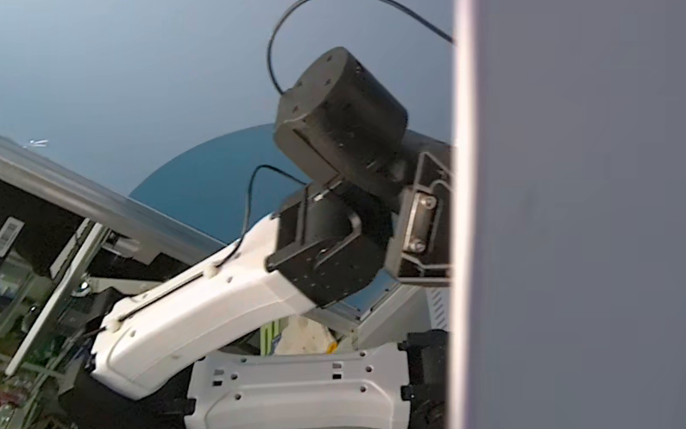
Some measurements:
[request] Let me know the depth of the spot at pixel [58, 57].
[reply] 730 mm
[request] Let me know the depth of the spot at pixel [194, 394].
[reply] 563 mm
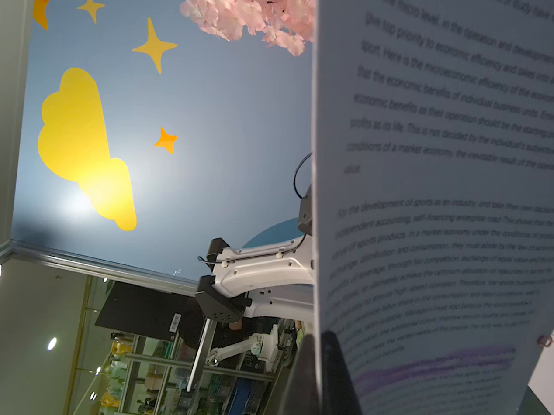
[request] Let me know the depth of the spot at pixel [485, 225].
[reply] 106 mm
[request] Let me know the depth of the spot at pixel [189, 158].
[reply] 808 mm
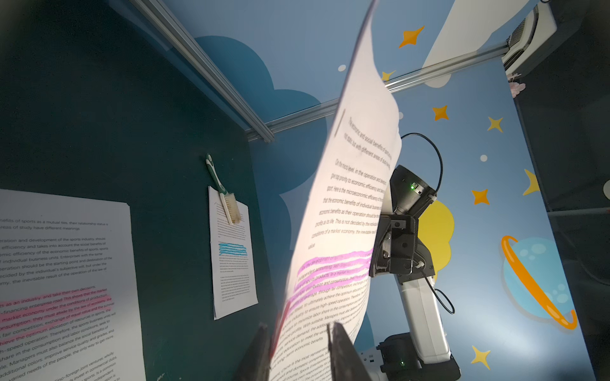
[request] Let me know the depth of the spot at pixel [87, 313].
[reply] 257 mm
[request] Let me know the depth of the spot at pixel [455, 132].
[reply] 728 mm
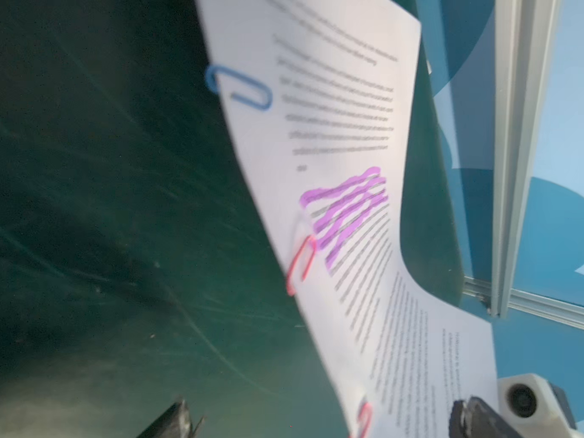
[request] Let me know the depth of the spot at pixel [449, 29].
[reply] 230 mm
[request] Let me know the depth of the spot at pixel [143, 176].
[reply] 109 mm
